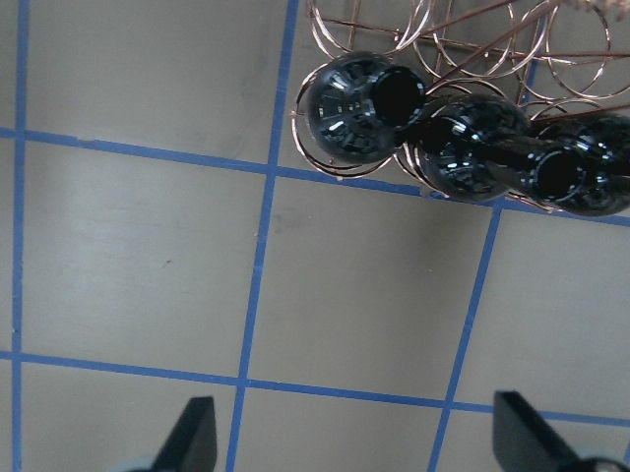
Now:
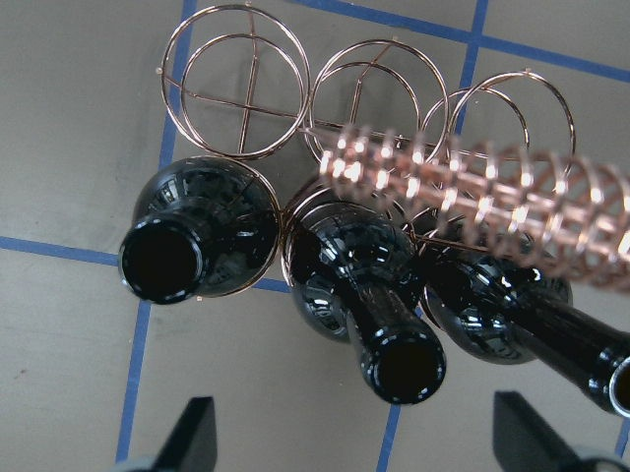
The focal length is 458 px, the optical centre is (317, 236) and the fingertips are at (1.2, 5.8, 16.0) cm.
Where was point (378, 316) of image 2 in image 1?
[521, 150]
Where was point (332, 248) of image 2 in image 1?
[460, 124]
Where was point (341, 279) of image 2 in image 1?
[474, 143]
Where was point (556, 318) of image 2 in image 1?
out of view
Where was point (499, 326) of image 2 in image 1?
[602, 181]
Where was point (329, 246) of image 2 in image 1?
[456, 123]
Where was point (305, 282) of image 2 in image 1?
[439, 153]
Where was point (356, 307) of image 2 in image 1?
[495, 155]
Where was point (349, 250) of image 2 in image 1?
[476, 122]
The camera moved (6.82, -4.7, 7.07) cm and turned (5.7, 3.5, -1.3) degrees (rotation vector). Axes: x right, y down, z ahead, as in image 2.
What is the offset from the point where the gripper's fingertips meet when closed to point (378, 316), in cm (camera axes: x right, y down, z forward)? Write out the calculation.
In image 1: (521, 150)
Lens distortion: small
Without the rotation = (521, 150) rotated by (-5.7, -3.5, 1.3) degrees = (487, 202)
Parallax in y = 202 - 316 = -114 px
Pixels from centre = 202 - 236 = -34 px
Depth = (focal length * move down - pixels from centre * move ahead) / parallax = (458 * (-4.7) - (-34) * 7.07) / (-114) = (-2152.6 - (-240.38)) / (-114) = -1912.22 / (-114) = 16.8 cm
Right of the camera = (x - centre x) * depth / focal length = (378 - 317) * 16.8 / 458 = 2.2 cm
Down from the camera = (y - centre y) * depth / focal length = (316 - 236) * 16.8 / 458 = 2.9 cm
From the fingertips = (right, down, depth) - fingertips = (2.2, 2.9, 16.8) - (1.2, 5.8, 16.0) = (1.0, -2.9, 0.8) cm
Between the fingers? no
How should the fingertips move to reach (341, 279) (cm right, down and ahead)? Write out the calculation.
In image 1: (474, 143)
Lens distortion: small
Without the rotation = (474, 143) rotated by (-5.7, -3.5, 1.3) degrees = (443, 194)
Parallax in x = 443 - 341 = 102 px
Pixels from centre = 443 - 317 = 126 px
Depth = (focal length * move right - pixels from centre * move ahead) / parallax = (458 * 6.82 - 126 * 7.07) / 102 = (3123.56 - 890.82) / 102 = 2232.74 / 102 = 21.9 cm
Right of the camera = (x - centre x) * depth / focal length = (341 - 317) * 21.9 / 458 = 1.1 cm
Down from the camera = (y - centre y) * depth / focal length = (279 - 236) * 21.9 / 458 = 2.1 cm
From the fingertips = (right, down, depth) - fingertips = (1.1, 2.1, 21.9) - (1.2, 5.8, 16.0) = (-0.1, -3.7, 5.9) cm
Between the fingers? no
